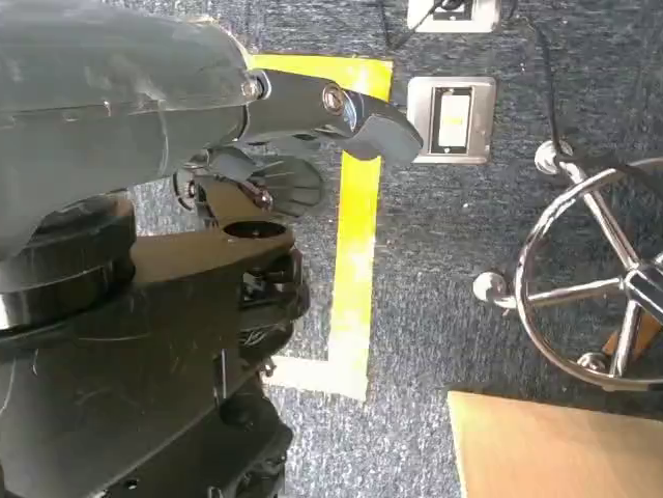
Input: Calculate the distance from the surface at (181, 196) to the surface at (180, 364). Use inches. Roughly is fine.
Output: Approximately 14 inches
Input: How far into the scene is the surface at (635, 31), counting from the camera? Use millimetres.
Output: Approximately 444 millimetres
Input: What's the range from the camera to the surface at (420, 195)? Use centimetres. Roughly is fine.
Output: Approximately 50 centimetres
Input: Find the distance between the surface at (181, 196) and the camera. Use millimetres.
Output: Approximately 524 millimetres
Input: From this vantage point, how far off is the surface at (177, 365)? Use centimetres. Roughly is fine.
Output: Approximately 20 centimetres
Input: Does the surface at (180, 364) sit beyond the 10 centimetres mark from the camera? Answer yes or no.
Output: Yes
